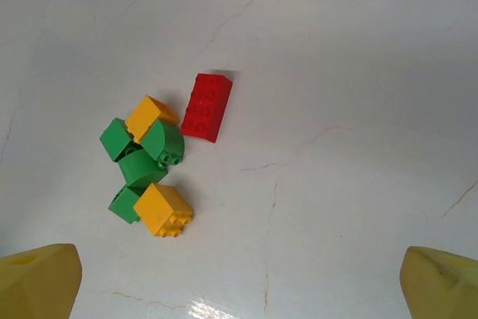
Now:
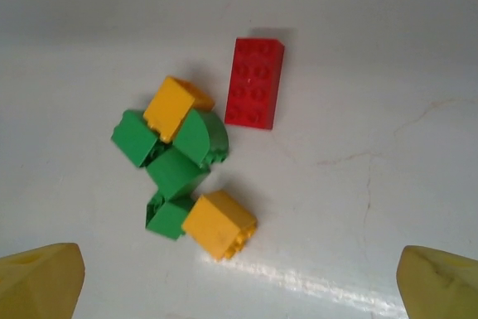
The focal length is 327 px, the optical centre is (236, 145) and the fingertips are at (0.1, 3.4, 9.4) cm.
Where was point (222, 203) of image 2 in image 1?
[165, 191]
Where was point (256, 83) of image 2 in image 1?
[205, 104]
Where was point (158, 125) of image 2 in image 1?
[133, 130]
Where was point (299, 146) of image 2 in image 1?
[232, 156]
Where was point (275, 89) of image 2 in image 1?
[221, 112]
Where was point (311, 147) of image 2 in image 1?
[240, 157]
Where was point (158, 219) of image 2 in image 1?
[118, 202]
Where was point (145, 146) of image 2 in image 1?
[121, 145]
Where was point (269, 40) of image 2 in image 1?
[218, 75]
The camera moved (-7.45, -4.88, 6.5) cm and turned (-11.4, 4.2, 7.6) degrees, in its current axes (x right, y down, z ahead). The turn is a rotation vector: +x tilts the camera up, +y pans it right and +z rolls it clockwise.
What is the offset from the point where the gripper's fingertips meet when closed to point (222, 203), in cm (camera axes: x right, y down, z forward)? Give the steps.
In image 1: (165, 191)
Lens distortion: small
Without the rotation = (165, 191) rotated by (11.4, -4.2, -7.6) degrees = (143, 137)
Shift in x = 143 - 222 = -79 px
Pixels from centre = 143 - 236 = -93 px
Depth = (focal length * move right - pixels from centre * move ahead) / shift = (327 * (-7.45) - (-93) * 6.5) / (-79) = (-2436.15 - (-604.5)) / (-79) = -1831.65 / (-79) = 23.2 cm
Right of the camera = (x - centre x) * depth / focal length = (222 - 236) * 23.2 / 327 = -1.0 cm
Down from the camera = (y - centre y) * depth / focal length = (203 - 145) * 23.2 / 327 = 4.1 cm
Offset = (right, down, depth) - fingertips = (-1.0, 4.1, 23.2) - (0.1, 3.4, 9.4) = (-1.1, 0.7, 13.8) cm
Between the fingers? no
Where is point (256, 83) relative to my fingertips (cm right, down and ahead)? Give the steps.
In image 1: (205, 104)
Lens distortion: small
Without the rotation = (205, 104) rotated by (11.4, -4.2, -7.6) degrees = (169, 41)
Shift in x = 169 - 256 = -87 px
Pixels from centre = 169 - 236 = -67 px
Depth = (focal length * move right - pixels from centre * move ahead) / shift = (327 * (-7.45) - (-67) * 6.5) / (-87) = (-2436.15 - (-435.5)) / (-87) = -2000.65 / (-87) = 23.0 cm
Right of the camera = (x - centre x) * depth / focal length = (256 - 236) * 23.0 / 327 = 1.4 cm
Down from the camera = (y - centre y) * depth / focal length = (83 - 145) * 23.0 / 327 = -4.4 cm
Offset = (right, down, depth) - fingertips = (1.4, -4.4, 23.0) - (0.1, 3.4, 9.4) = (1.3, -7.8, 13.6) cm
Between the fingers? no
